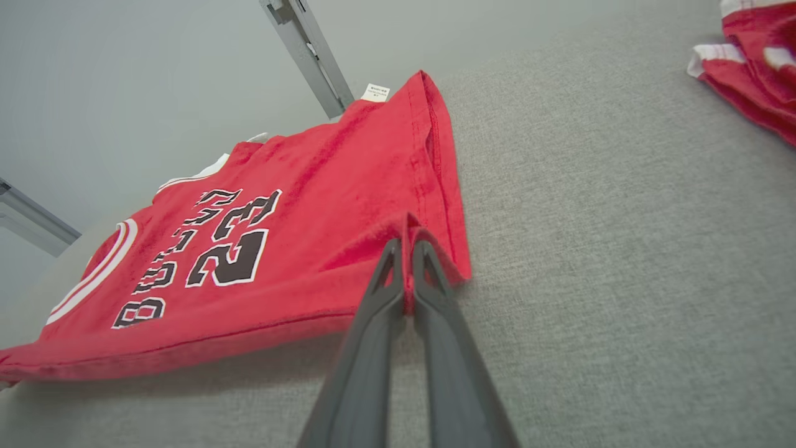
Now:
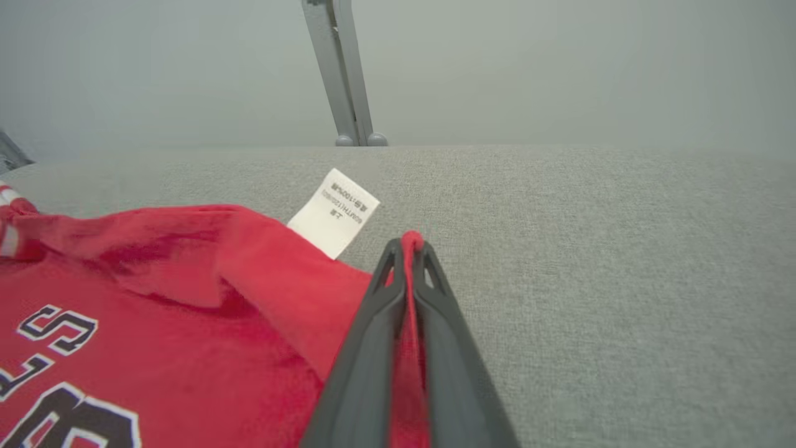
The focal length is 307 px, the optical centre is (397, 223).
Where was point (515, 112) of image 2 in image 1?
[475, 54]
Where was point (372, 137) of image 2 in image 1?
hidden
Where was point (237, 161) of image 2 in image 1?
hidden
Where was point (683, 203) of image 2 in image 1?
[589, 43]
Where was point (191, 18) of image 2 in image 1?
[194, 72]
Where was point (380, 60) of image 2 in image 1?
[350, 51]
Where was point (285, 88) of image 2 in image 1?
[282, 103]
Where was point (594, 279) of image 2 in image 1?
[524, 101]
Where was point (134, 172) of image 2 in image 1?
hidden
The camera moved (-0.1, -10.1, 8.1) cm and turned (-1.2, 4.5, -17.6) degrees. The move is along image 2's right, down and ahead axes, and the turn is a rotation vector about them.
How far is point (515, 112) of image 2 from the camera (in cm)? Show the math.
Match in image 1: (475, 54)
Lens distortion: small
With the camera's turn undone = (475, 54) rotated by (1.2, -4.5, 17.6) degrees = (498, 77)
Disparity in y = 77 − 112 = -35 px
Pixels from centre = 77 − 223 = -146 px
Depth = (focal length × move down − pixels from centre × move ahead) / disparity = (307 × (-10.1) − (-146) × 8.1) / (-35) = (-3100.7 − (-1182.6)) / (-35) = -1918.1 / (-35) = 54.8 cm
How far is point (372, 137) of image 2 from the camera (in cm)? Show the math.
Match in image 1: hidden, so can't triangulate
Estimated depth ≈ 62.8 cm
